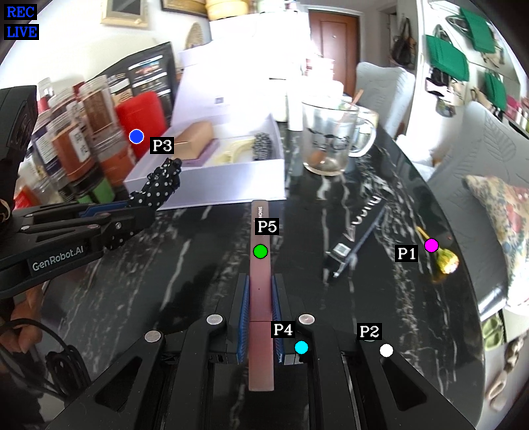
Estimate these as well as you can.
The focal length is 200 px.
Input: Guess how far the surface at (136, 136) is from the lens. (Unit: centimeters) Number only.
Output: 32.7
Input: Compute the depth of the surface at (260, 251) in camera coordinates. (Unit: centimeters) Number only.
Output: 13.0
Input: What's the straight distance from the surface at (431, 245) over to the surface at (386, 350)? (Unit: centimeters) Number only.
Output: 22.5
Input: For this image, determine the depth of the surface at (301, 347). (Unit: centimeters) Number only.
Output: 6.4
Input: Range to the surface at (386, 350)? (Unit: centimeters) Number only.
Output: 5.1
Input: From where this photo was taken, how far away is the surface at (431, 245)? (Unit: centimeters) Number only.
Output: 19.2
